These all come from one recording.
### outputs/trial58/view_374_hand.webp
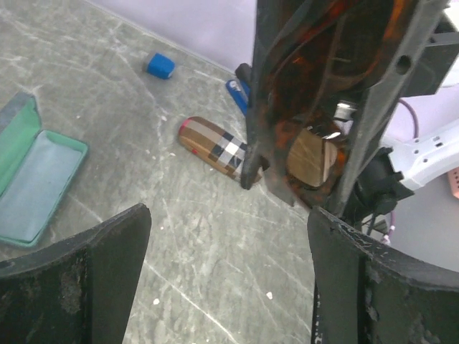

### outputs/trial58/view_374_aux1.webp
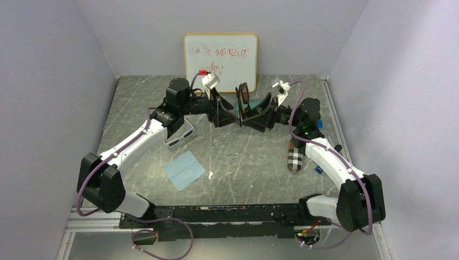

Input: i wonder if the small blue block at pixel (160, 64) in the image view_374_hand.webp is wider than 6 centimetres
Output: No.
